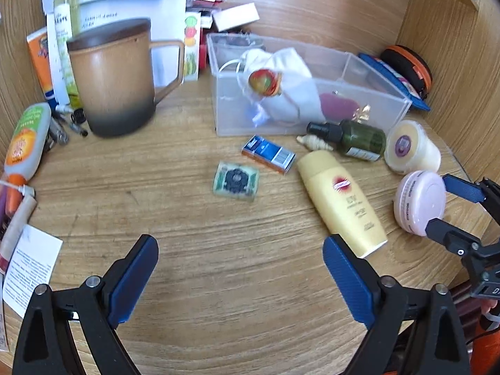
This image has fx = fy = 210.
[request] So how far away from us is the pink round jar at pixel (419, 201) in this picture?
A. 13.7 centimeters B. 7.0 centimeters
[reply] A
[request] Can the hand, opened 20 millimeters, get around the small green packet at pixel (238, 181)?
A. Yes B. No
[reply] B
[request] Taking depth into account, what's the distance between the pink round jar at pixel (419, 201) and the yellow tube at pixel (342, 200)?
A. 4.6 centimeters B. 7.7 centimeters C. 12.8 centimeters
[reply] B
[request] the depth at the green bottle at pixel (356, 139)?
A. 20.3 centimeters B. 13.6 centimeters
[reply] A
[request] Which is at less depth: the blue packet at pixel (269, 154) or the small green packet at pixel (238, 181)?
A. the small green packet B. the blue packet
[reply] A
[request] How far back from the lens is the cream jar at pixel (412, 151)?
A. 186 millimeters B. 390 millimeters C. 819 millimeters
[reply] A
